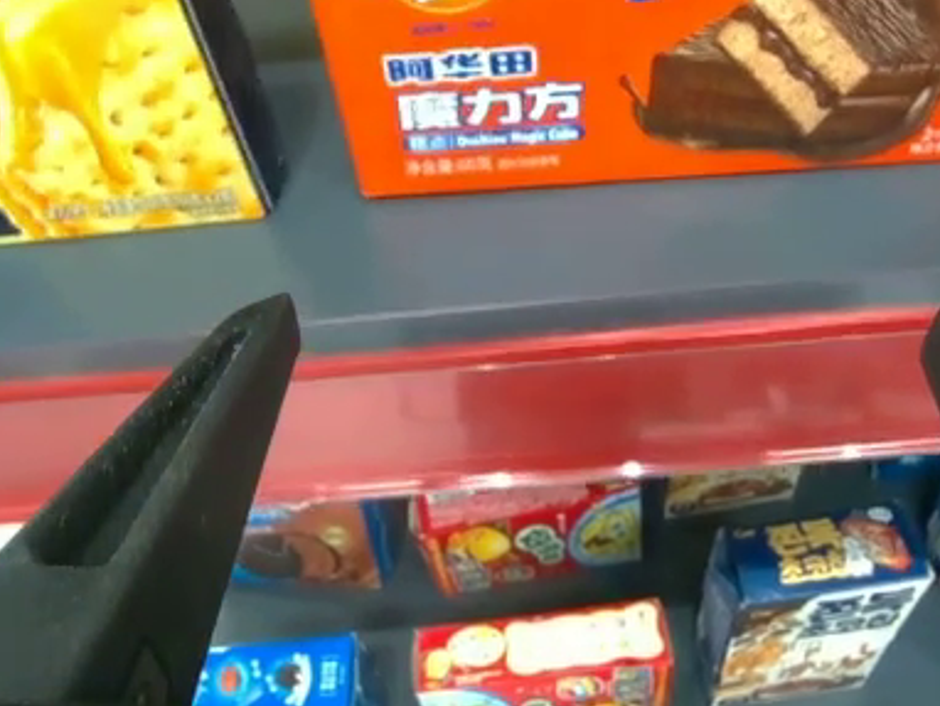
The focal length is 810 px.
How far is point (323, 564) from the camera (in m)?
0.53
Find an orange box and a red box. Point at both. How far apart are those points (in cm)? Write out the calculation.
Orange box: at (564, 55), depth: about 19.8 cm
Red box: at (559, 670), depth: about 43.6 cm
Offset in the image plane: about 23.7 cm
Depth offset = 43.6 - 19.8 = 23.8 cm
Distance = sqrt(offset in the image plane^2 + depth offset^2) = sqrt(23.7^2 + 23.8^2) = 33.6 cm
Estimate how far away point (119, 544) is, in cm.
8.4
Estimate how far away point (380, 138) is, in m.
0.21
